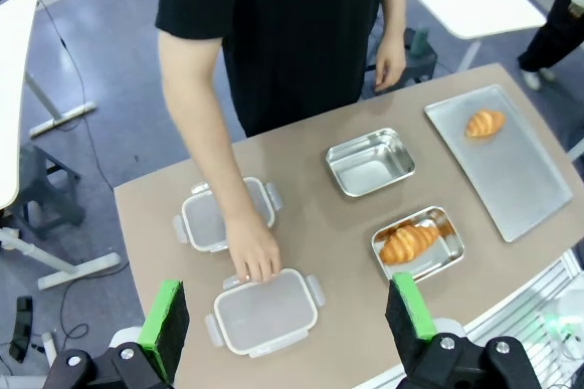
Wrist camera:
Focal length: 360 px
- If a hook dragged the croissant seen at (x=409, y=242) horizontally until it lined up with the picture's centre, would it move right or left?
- Left
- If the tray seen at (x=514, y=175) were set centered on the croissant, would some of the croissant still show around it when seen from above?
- No
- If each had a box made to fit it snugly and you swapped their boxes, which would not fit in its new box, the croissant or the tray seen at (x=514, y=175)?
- The tray
